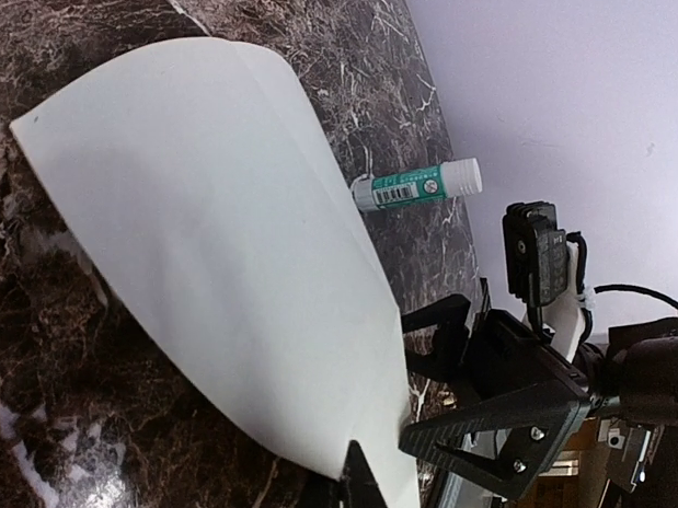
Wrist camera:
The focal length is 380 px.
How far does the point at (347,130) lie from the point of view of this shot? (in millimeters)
273 millimeters

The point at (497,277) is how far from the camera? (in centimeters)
75.3 centimeters

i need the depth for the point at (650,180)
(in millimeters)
539 millimeters

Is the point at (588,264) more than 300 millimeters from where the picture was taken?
Yes

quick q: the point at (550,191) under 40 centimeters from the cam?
No

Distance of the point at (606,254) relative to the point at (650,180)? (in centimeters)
17.8 centimeters

